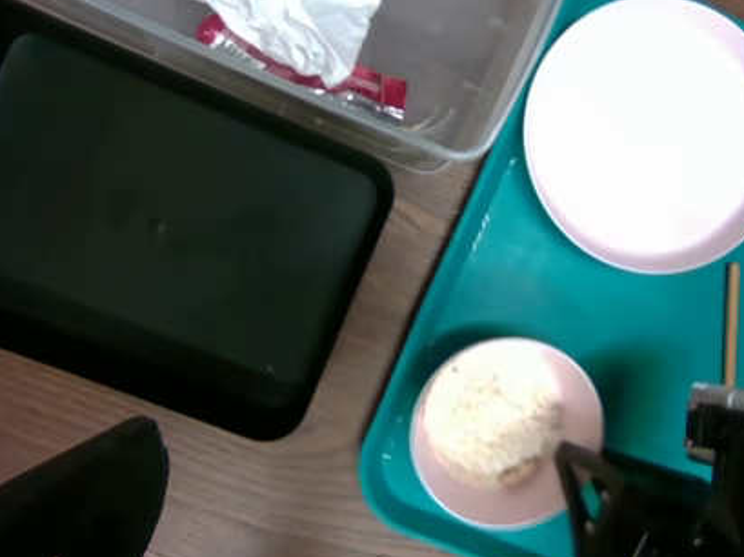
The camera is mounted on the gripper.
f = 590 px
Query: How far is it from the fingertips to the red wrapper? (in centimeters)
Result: 28.9 cm
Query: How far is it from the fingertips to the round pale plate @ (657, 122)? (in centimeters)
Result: 37.0 cm
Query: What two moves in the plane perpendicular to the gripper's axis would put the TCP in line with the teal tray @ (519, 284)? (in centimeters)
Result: 4.7 cm right; 13.4 cm down
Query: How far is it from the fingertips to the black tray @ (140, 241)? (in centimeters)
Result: 34.7 cm
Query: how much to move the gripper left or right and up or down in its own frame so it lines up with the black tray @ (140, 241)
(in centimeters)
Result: 19.9 cm left; 9.3 cm down
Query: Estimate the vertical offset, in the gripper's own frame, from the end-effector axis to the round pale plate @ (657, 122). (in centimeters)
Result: 3.5 cm down
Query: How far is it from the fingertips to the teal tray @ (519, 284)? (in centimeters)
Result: 31.7 cm
